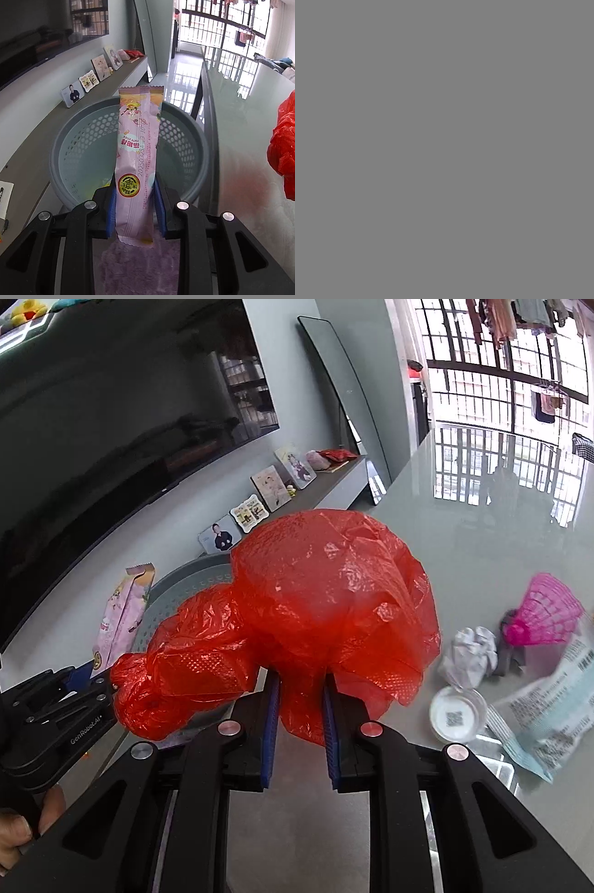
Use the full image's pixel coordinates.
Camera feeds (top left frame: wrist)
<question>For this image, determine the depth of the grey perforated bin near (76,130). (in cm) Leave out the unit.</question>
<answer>28.3</answer>
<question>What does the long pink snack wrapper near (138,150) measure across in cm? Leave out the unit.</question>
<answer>2.6</answer>
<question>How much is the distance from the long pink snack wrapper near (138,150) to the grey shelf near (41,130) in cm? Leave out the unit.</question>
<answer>78.8</answer>
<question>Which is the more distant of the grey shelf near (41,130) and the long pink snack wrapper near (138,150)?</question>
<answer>grey shelf</answer>
